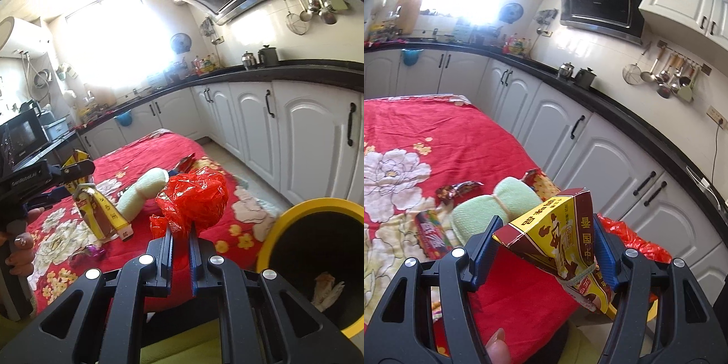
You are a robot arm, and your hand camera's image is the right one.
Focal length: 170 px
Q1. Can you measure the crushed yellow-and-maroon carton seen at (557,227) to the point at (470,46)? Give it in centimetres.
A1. Estimated: 197.7 centimetres.

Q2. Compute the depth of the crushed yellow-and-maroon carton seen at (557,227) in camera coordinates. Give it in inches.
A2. 3.6 inches from the camera.

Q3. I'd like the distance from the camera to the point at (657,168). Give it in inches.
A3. Roughly 21.8 inches.

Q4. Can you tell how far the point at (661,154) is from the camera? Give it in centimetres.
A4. Estimated at 51.9 centimetres.

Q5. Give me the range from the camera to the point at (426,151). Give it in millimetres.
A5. Its depth is about 287 millimetres.

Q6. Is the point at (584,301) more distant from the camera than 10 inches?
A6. No.

